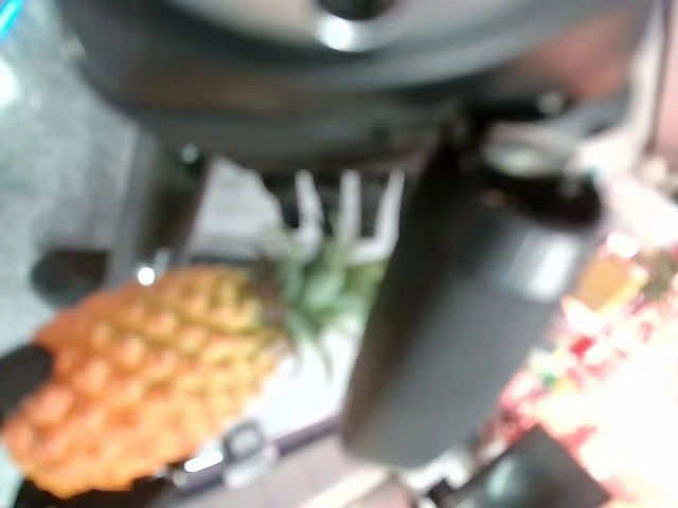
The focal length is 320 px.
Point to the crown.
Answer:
(322, 282)

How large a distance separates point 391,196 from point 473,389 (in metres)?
0.147

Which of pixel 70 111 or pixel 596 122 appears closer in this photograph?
pixel 596 122

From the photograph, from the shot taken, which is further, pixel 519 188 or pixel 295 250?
pixel 295 250

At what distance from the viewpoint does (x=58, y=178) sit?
1.336 ft

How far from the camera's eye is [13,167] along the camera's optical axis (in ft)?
1.230

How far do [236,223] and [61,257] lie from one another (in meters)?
0.252

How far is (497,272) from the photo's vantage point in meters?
0.070

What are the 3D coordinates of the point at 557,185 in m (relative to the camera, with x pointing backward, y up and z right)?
(-0.069, 0.018, 0.044)

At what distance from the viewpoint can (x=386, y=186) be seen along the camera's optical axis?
4.89 inches

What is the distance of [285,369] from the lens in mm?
159

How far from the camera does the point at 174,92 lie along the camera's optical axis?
0.055 metres

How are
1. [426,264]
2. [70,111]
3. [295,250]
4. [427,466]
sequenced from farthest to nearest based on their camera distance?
[70,111] > [295,250] > [427,466] > [426,264]

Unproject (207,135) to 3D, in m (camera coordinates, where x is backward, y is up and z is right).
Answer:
(-0.063, 0.026, -0.029)

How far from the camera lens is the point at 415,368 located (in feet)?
0.208

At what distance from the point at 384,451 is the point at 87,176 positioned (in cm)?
52.2

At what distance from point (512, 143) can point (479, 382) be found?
51 mm

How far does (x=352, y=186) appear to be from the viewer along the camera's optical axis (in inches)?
6.17
